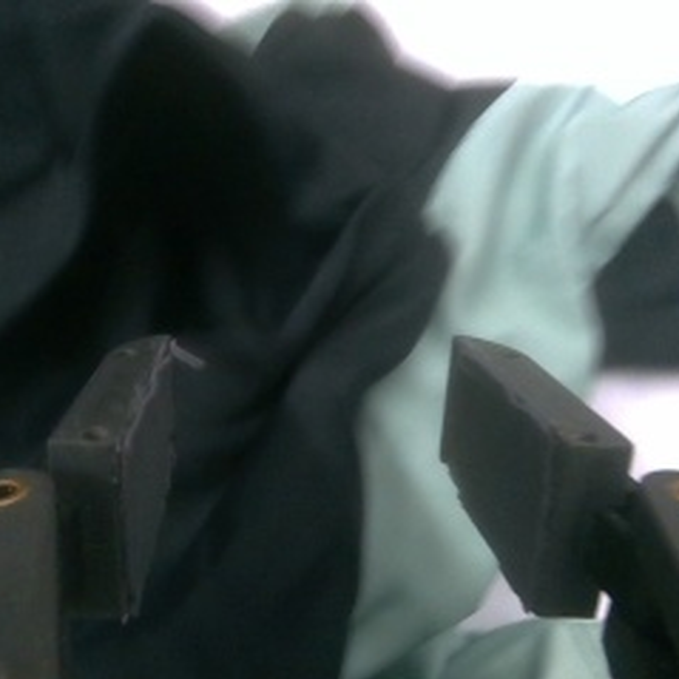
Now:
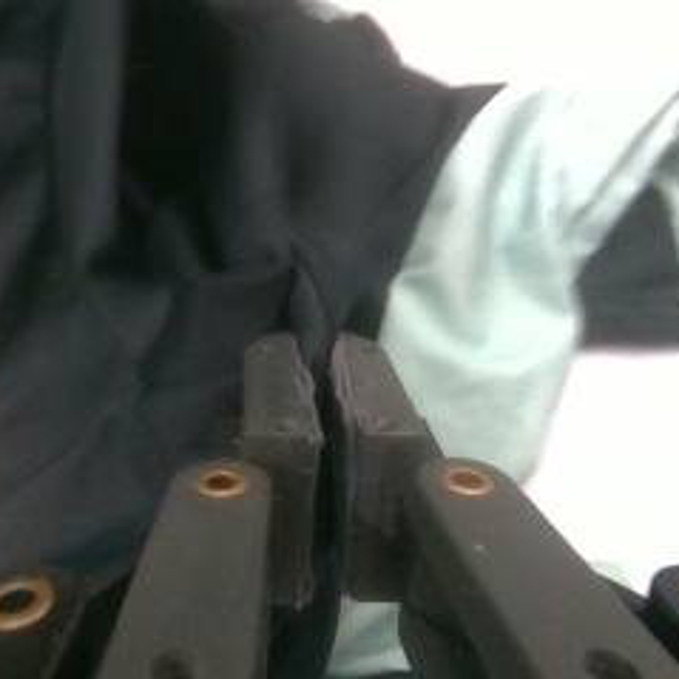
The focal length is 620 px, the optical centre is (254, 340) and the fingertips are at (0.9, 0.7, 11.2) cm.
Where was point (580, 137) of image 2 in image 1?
[596, 139]
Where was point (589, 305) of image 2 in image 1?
[607, 321]
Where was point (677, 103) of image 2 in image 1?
out of view
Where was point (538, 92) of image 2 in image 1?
[551, 89]
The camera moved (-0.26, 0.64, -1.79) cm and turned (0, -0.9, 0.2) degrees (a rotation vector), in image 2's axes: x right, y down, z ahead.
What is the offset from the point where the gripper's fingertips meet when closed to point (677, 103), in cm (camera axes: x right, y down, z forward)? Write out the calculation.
In image 1: out of view, so can't triangulate
Depth: about 19.8 cm
Right of the camera: about 13.7 cm
Down from the camera: about -7.7 cm
Offset = (right, down, depth) - fingertips = (13.7, -7.7, 19.8) - (0.9, 0.7, 11.2) = (12.8, -8.4, 8.6) cm
Is that point where the fingertips would close? no
